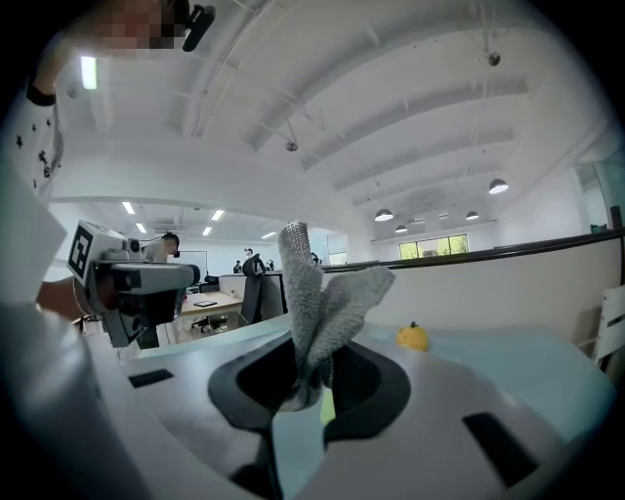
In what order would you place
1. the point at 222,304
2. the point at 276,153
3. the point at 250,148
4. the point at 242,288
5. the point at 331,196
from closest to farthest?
the point at 222,304 → the point at 242,288 → the point at 250,148 → the point at 276,153 → the point at 331,196

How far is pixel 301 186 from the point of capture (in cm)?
349.4

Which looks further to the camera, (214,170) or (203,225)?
(203,225)

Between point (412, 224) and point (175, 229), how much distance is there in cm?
925.9

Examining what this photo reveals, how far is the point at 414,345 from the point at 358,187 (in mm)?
4831

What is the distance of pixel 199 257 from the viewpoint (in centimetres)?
327.8

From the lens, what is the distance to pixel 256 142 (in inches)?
93.71

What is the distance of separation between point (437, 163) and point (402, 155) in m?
1.083

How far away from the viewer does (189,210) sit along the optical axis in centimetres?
385.9

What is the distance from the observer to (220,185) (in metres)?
2.137

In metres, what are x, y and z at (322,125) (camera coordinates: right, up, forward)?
(0.186, 2.297, 2.123)

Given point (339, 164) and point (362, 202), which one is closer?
point (339, 164)

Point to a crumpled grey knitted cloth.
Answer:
(318,292)

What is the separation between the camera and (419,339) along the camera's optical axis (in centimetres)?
30.8

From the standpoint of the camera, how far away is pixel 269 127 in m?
1.736

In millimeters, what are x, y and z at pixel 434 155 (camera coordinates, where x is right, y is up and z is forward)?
(2979, 2424, 2587)

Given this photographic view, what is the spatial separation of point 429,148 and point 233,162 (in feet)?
14.645

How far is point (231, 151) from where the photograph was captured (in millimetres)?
2212
